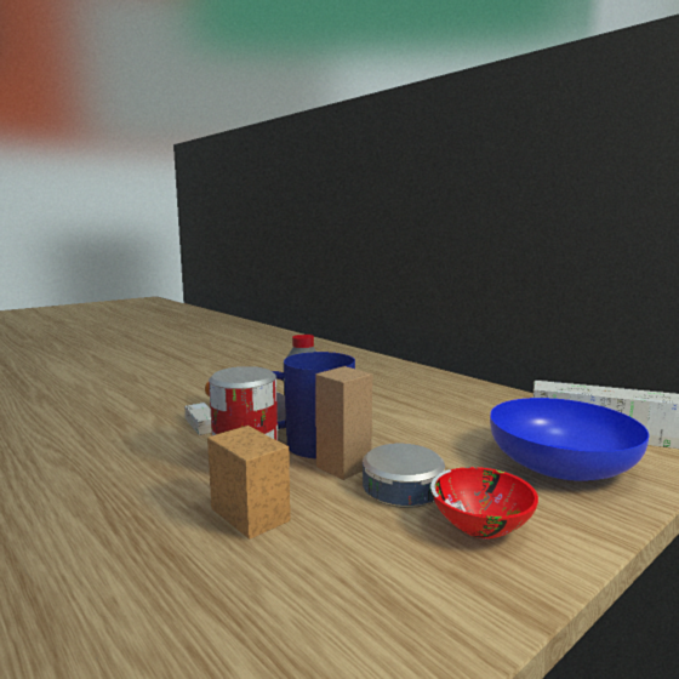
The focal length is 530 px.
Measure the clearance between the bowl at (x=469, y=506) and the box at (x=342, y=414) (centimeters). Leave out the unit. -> 11
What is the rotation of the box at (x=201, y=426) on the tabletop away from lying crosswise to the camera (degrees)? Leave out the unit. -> 60
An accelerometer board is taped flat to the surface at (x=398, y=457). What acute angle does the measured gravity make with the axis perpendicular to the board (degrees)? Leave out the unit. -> 0
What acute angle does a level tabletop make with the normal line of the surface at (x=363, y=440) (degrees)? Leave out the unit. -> 0
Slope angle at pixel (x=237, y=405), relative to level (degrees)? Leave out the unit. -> 90
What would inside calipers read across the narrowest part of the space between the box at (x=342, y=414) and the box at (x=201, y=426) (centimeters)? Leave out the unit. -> 17
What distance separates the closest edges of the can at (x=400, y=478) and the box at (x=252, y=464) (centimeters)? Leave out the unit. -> 9
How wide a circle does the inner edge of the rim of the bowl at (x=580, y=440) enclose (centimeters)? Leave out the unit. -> 16
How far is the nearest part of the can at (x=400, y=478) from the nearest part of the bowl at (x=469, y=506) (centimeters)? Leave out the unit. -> 1
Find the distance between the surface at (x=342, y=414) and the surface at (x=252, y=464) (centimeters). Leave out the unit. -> 13
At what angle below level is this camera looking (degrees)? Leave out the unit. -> 12
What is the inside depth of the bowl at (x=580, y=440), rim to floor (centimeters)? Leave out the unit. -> 5
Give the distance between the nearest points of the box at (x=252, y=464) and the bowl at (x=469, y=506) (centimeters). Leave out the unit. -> 13
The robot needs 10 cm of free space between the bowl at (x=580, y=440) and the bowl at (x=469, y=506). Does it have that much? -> Nope.
